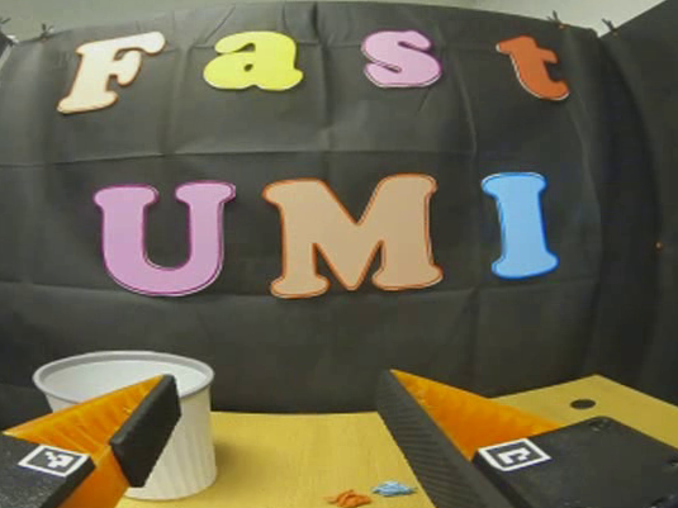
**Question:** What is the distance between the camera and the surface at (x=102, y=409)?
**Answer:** 0.096 m.

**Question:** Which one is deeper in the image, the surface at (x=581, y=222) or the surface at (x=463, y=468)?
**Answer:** The surface at (x=581, y=222).

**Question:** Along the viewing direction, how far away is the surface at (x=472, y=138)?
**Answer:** 0.645 m.

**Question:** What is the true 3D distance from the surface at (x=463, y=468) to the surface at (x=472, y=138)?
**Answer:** 0.665 m.

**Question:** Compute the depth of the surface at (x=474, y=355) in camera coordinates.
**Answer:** 0.636 m.

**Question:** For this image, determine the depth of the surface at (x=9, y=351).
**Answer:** 0.542 m.

